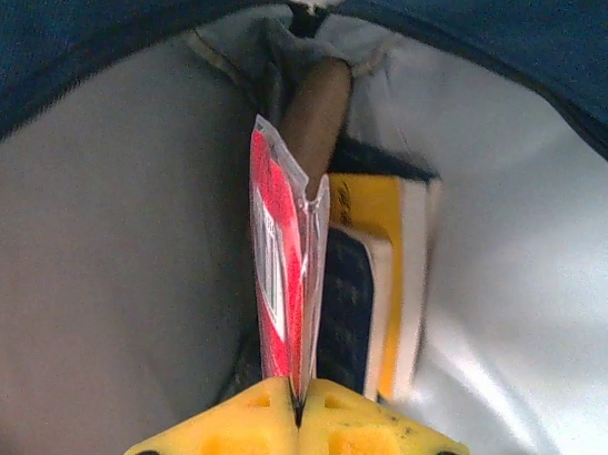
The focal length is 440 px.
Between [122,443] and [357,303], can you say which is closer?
[122,443]

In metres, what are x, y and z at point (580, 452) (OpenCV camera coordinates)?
(0.134, 0.109, 0.209)

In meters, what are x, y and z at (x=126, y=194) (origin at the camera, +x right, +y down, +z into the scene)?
(-0.104, -0.019, 0.254)

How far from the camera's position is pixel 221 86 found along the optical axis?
0.332 meters

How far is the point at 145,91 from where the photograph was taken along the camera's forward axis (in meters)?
0.270

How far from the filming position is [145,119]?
10.60 inches

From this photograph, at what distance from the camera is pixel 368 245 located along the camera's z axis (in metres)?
0.276

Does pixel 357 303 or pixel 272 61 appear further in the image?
pixel 272 61

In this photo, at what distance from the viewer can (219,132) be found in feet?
1.079

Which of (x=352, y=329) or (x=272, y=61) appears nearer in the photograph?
(x=352, y=329)

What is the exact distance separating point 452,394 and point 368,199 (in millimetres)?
139

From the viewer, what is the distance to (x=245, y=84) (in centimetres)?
35.5

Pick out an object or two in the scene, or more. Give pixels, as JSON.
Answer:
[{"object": "red packet", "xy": [282, 277]}]

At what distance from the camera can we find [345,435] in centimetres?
6.9

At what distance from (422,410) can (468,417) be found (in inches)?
1.35

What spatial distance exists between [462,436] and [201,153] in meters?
0.259

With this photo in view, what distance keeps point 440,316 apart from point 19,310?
0.234 m

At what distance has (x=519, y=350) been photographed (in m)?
0.240
